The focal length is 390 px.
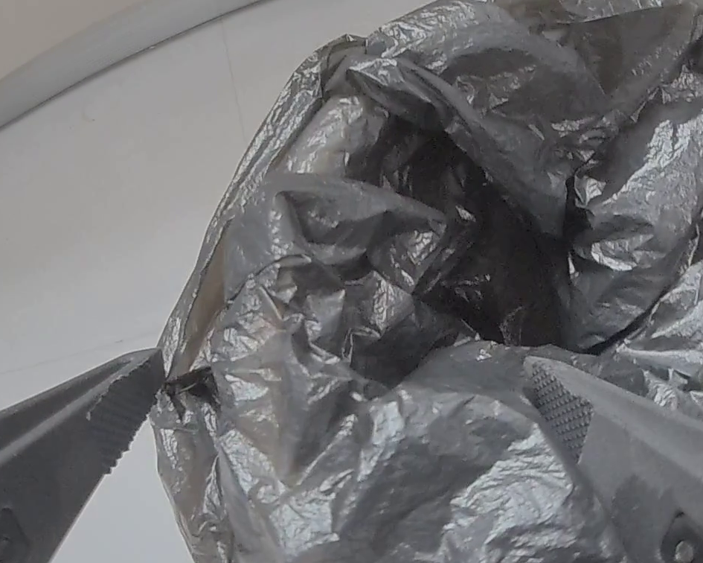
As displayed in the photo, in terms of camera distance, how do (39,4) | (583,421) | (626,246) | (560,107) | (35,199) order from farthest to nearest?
(35,199)
(39,4)
(626,246)
(560,107)
(583,421)

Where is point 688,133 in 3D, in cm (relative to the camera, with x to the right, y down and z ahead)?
(12.5, -4.5, 10.6)

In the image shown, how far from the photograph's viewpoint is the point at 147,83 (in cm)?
47.7

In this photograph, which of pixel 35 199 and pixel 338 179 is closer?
pixel 338 179

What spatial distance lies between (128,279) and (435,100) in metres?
0.39

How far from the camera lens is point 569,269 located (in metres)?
0.14

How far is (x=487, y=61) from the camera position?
0.297 feet

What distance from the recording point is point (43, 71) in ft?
1.51

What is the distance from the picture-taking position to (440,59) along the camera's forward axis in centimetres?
8.7

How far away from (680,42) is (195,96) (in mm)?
515

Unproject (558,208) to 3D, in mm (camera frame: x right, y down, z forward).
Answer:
(72, -22, 124)

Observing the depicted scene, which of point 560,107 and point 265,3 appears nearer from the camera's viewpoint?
point 560,107

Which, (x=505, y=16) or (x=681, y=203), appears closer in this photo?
(x=505, y=16)

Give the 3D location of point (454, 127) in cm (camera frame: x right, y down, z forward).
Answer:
(2.8, -3.9, 9.3)

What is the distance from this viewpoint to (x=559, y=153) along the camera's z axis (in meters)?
0.11

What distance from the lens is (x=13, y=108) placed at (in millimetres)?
501

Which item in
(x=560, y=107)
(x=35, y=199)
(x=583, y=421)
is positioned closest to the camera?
(x=583, y=421)

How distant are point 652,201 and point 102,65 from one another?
2.403ft

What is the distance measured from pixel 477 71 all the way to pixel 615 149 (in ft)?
0.24

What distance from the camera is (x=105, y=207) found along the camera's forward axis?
1.369 feet

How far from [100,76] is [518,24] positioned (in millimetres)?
685

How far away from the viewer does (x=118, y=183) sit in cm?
42.5

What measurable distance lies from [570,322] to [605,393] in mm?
89
